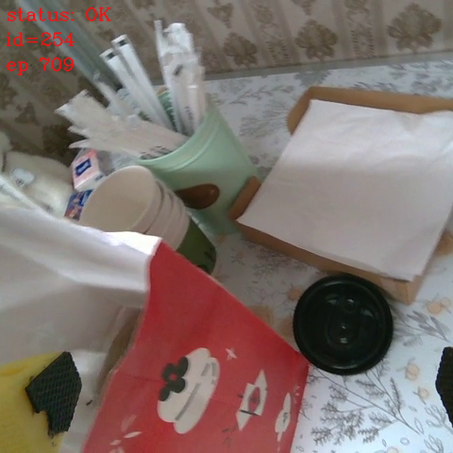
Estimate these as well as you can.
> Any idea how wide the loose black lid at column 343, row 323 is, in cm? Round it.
9
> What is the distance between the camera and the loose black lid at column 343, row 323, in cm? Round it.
35
